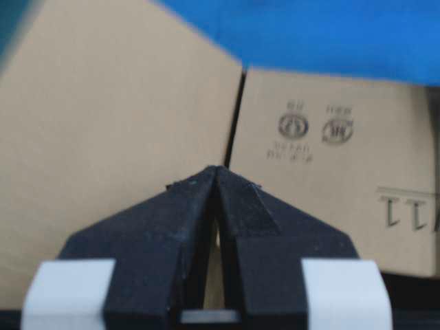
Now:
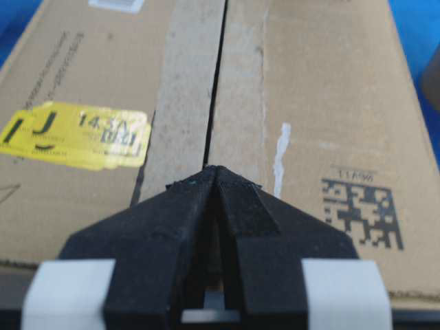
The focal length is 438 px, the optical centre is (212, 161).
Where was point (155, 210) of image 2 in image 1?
on the gripper
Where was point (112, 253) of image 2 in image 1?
on the gripper
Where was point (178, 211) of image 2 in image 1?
on the gripper
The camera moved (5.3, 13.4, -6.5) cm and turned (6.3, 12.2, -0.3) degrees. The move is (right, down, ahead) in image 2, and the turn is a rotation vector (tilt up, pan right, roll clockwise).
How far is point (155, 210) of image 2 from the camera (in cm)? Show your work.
Same point in image 1: it moves with the camera, so can't triangulate
Depth ≈ 9.6 cm
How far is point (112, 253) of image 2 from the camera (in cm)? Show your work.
Same point in image 1: it moves with the camera, so can't triangulate
Depth ≈ 7.2 cm
